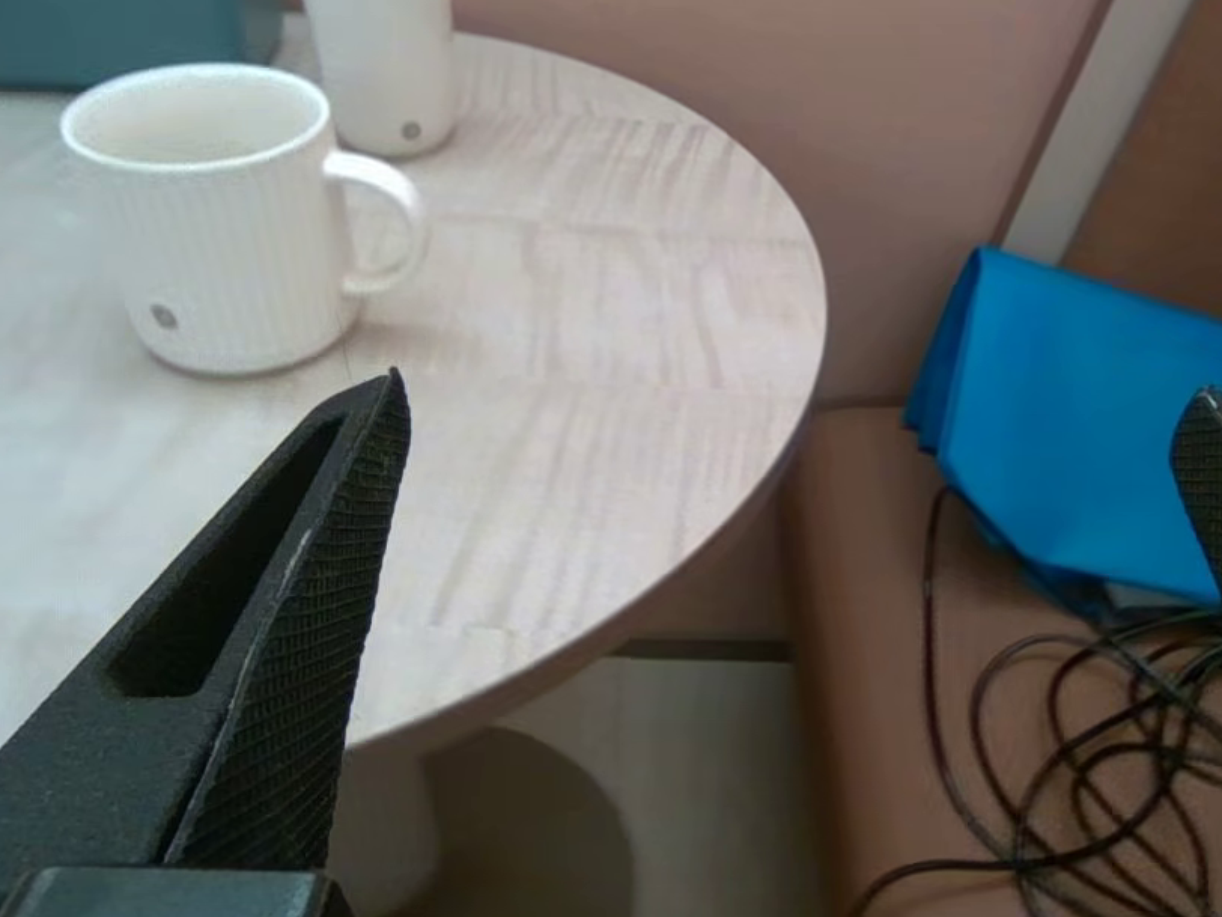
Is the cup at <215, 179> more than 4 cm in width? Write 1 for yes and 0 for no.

1

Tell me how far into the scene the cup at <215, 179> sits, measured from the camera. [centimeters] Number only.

32.8

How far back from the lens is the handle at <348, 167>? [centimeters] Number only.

36.3

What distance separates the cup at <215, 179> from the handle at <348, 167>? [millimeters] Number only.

50

